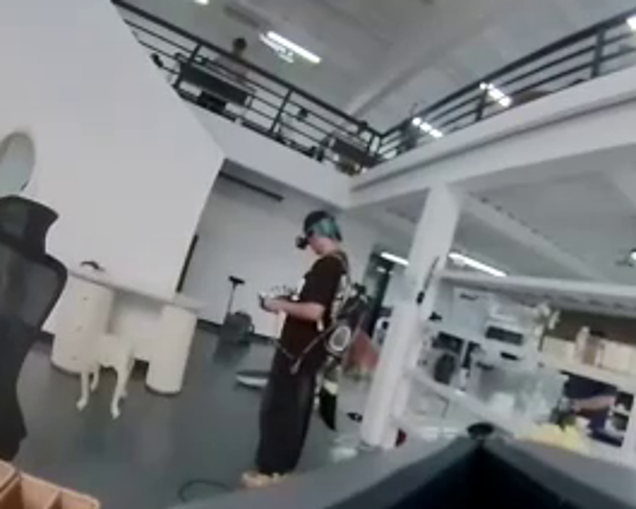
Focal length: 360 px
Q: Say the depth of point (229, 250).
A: 592.8 centimeters.
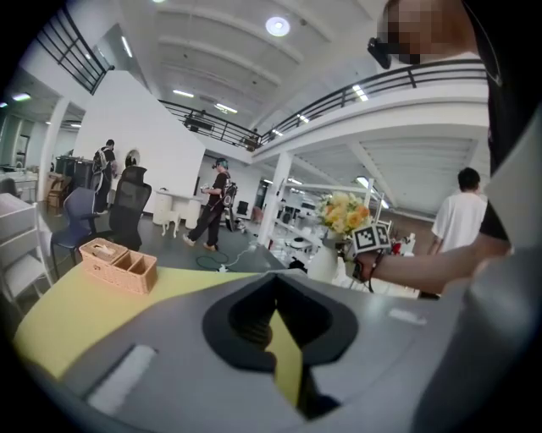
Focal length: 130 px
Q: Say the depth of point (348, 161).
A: 296.7 centimeters.
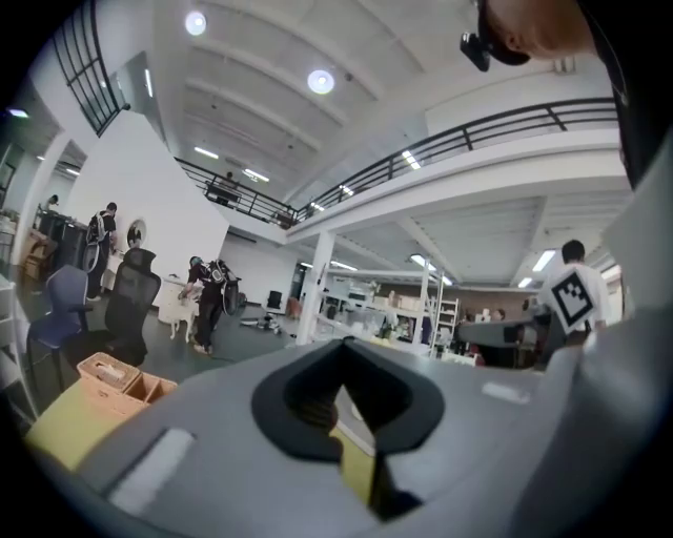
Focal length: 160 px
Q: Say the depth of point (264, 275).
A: 559.8 centimeters.
